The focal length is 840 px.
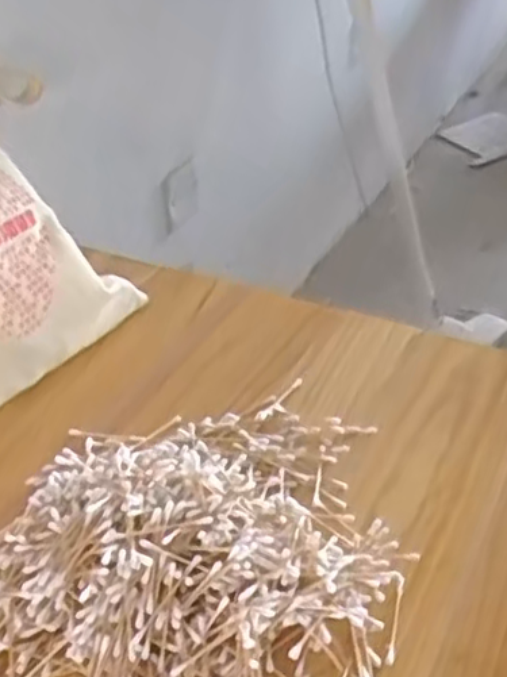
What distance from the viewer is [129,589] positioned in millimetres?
545

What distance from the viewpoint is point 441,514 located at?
643 millimetres

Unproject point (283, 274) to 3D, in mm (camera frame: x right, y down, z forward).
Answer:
(63, -130, 1834)

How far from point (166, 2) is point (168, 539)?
3.437ft

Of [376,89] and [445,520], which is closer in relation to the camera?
[445,520]

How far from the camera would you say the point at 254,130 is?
5.021 feet

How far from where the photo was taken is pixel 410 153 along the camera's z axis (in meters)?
2.141

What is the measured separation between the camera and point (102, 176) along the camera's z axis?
1.684 m

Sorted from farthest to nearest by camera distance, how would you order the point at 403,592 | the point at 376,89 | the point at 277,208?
the point at 277,208 → the point at 376,89 → the point at 403,592

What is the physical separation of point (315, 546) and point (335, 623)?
6.2cm

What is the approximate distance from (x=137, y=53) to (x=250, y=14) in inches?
8.74

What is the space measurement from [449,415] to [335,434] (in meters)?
0.103

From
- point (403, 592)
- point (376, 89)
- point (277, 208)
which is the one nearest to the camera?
point (403, 592)

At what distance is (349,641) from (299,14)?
3.379 ft

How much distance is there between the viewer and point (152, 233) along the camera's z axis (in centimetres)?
178.9

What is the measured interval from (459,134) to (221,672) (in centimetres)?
199.4

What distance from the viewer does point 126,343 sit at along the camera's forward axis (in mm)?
849

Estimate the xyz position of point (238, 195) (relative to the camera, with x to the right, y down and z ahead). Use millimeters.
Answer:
(-30, -272, 1670)

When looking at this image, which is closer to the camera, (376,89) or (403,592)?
(403,592)

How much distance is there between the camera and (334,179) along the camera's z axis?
1.563m

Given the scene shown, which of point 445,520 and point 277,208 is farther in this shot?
point 277,208

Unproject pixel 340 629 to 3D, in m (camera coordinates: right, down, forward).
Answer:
(0.058, 0.194, 0.541)

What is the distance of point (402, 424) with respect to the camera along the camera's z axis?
2.396ft
